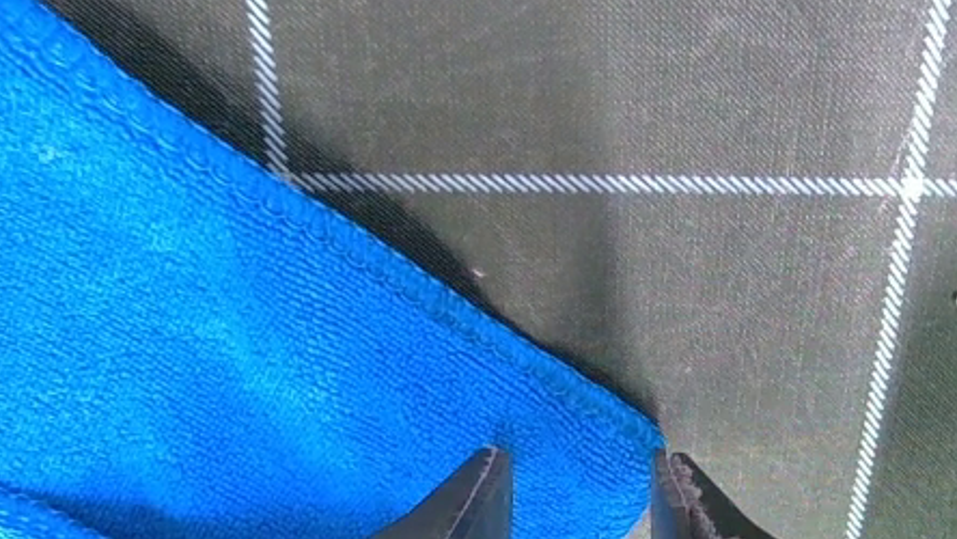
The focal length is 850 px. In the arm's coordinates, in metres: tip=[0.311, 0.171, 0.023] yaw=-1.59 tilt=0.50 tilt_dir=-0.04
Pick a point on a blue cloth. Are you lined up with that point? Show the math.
Blue cloth: pixel (182, 382)
Spot straight below the gripper: (578, 456)
Gap right in the picture ≈ -0.069 m
Gap up in the picture ≈ 0.015 m
Picture right, in the arm's axes = (cos(yaw), sin(yaw)) = (cos(-1.59), sin(-1.59)) = (-0.019, -1.000)
Picture up, in the arm's axes = (-sin(yaw), cos(yaw)) = (1.000, -0.019)
Move = gap right × picture right + gap up × picture up = -0.069 × (-0.019, -1.000) + 0.015 × (1.000, -0.019) = (0.016, 0.069) m
Target = tip + move = (0.311, 0.171) + (0.016, 0.069) = (0.327, 0.240) m
Length of the move = √(0.016² + 0.069²) = 0.071 m
Lined up (within 0.02 m)? 0.071 ≥ 0.02, so no
